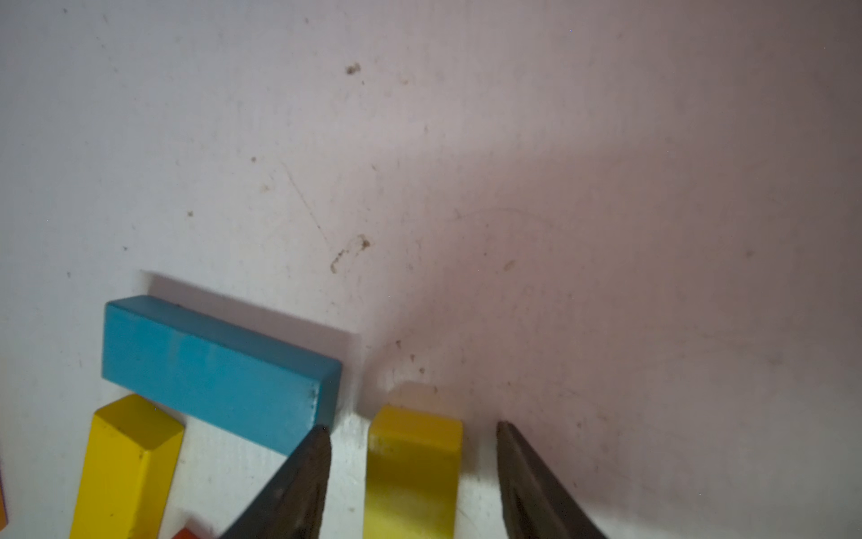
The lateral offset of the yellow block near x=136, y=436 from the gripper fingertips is 11.2 cm left.
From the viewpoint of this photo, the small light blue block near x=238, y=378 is 10.1 cm away.
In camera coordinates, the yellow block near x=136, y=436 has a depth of 11.8 cm.
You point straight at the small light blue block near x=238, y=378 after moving 6.2 cm left and 1.2 cm up.
